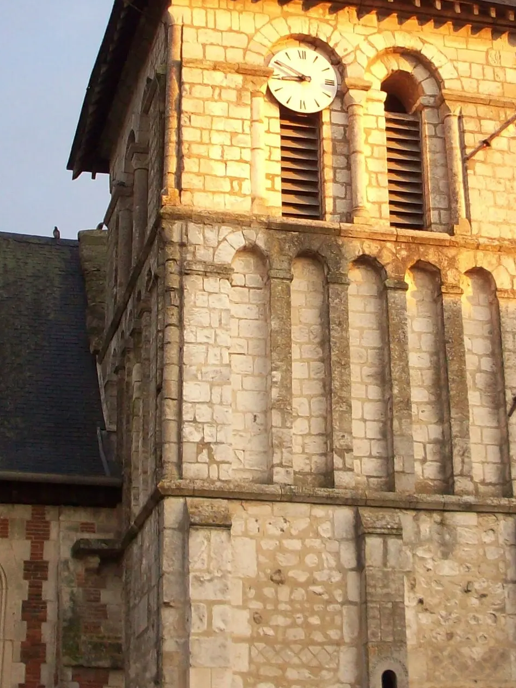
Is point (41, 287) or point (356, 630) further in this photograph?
point (41, 287)

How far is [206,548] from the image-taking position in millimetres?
17687

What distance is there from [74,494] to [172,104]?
5190mm

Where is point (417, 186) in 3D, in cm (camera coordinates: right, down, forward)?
(210, -207, 2045)

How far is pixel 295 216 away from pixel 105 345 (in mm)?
4536

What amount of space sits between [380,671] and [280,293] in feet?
15.1

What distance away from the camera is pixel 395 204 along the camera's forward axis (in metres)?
20.3

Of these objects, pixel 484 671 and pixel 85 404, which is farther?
pixel 85 404

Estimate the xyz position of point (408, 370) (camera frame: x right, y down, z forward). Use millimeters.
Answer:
(1850, 329, 19178)

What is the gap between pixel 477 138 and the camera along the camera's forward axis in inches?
812

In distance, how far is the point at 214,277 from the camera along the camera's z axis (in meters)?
19.0

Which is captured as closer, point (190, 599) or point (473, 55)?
point (190, 599)

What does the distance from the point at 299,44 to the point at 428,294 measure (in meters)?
3.78

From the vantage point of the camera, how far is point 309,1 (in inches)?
805

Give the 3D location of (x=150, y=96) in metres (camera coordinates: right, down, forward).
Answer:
(-1.49, -3.40, 21.43)

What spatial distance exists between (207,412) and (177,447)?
0.56 meters

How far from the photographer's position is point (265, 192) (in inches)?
775

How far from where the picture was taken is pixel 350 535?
1830cm

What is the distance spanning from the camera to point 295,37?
20495 mm

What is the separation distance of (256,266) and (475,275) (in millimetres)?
2884

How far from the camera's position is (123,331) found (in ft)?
70.6
